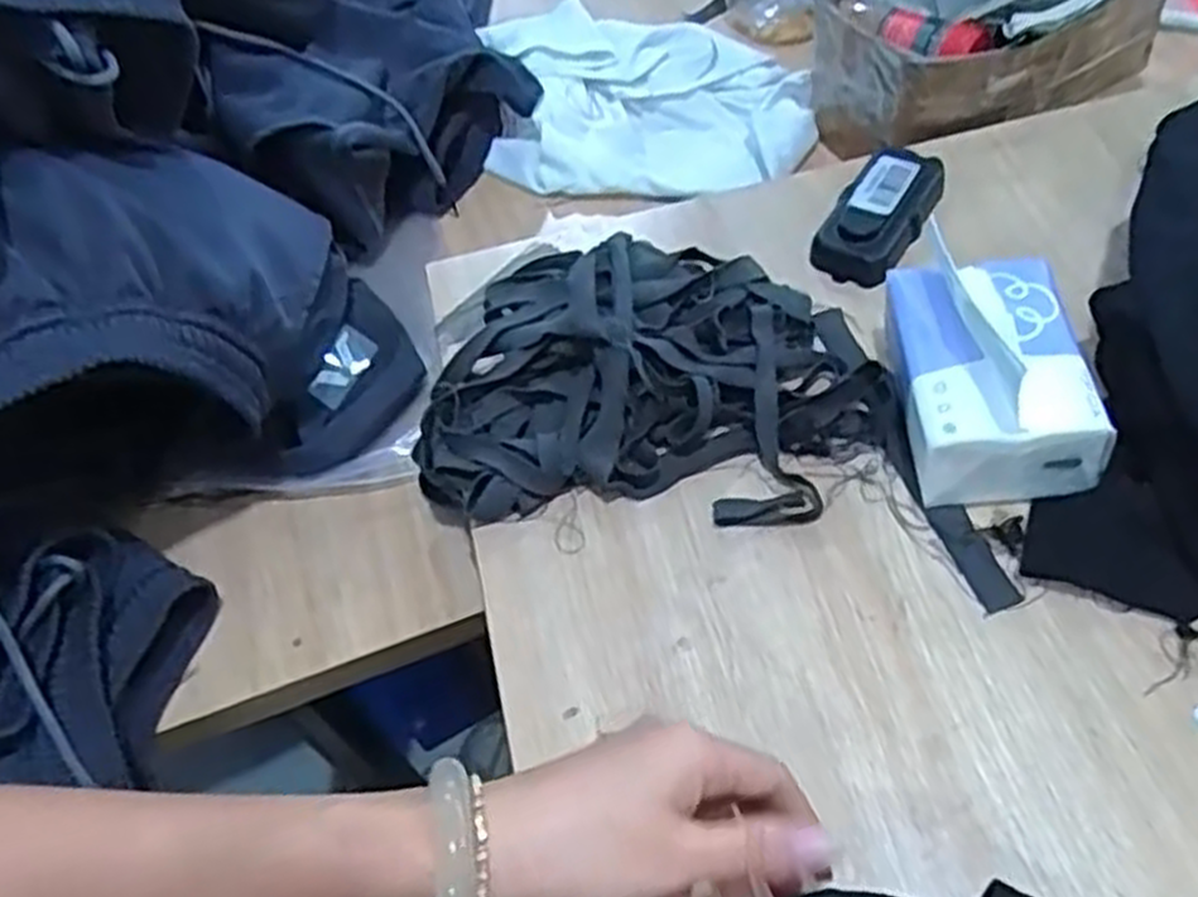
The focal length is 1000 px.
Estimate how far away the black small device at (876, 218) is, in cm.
61.3
